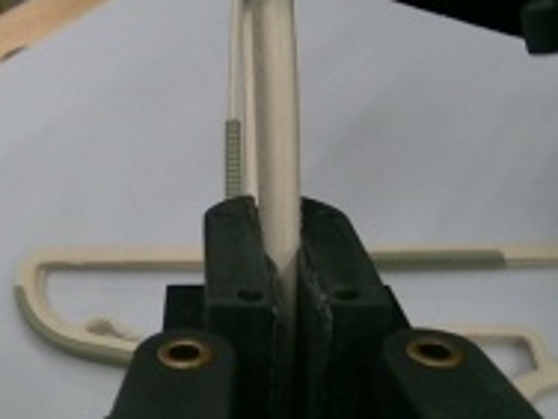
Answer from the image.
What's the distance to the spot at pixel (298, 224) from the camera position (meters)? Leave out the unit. 0.094
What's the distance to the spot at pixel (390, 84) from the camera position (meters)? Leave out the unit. 0.525
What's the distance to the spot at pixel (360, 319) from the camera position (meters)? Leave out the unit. 0.079
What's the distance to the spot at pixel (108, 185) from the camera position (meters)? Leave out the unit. 0.427
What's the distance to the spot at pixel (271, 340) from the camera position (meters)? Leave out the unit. 0.080
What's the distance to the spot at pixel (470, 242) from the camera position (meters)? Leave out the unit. 0.411
